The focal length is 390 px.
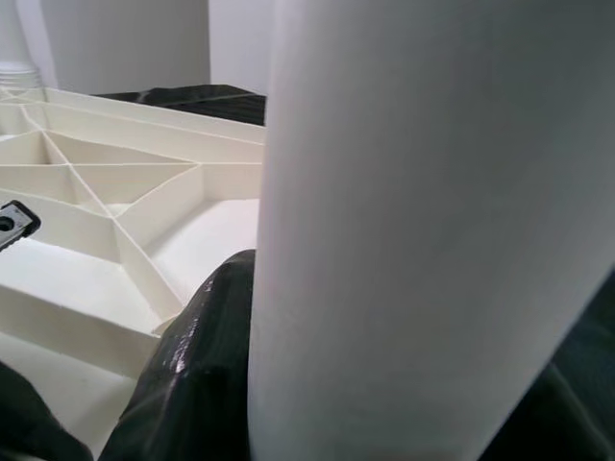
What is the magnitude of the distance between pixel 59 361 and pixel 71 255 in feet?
0.293

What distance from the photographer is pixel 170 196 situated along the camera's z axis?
0.298 metres

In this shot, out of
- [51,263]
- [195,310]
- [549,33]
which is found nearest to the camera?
[549,33]

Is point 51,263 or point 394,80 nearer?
point 394,80

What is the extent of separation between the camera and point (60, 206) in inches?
9.55

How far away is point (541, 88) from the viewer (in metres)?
0.037

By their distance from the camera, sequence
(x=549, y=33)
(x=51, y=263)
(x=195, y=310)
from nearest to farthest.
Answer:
(x=549, y=33), (x=195, y=310), (x=51, y=263)

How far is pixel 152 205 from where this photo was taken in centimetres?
27.7

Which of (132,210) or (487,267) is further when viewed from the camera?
(132,210)

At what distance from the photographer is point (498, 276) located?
46mm

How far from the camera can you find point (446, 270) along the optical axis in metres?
0.046

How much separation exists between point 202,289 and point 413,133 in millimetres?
51

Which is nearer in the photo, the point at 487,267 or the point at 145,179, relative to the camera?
the point at 487,267

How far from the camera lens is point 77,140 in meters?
0.340

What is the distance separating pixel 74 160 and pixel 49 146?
0.98 inches

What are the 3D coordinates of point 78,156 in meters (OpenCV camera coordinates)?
(-0.198, -0.062, 0.340)

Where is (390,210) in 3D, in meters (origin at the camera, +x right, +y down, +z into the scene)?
(0.010, -0.002, 0.044)

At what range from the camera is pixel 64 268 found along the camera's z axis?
24.7 cm

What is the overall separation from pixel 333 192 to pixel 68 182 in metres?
0.304

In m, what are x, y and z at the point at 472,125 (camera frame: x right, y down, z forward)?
(0.017, -0.010, 0.039)

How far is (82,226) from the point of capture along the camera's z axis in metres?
0.244

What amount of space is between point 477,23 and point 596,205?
0.025m

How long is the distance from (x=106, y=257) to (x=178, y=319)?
21.3 cm
